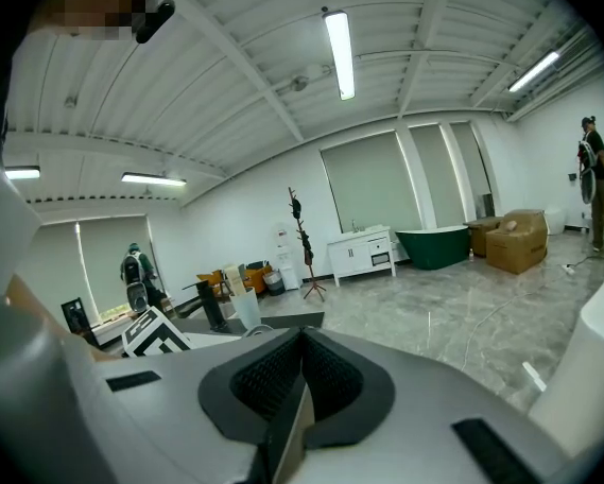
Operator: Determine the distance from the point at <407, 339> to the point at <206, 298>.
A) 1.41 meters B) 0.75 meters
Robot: A) 1.41 meters
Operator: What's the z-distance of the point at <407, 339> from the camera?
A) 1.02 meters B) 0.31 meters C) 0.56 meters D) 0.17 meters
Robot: A) 1.02 meters
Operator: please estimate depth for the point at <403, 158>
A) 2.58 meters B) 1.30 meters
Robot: A) 2.58 meters
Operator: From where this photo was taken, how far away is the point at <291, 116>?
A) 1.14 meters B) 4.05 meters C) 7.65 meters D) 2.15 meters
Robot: D) 2.15 meters
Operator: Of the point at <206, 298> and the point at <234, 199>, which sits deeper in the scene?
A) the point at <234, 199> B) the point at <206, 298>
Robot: A) the point at <234, 199>
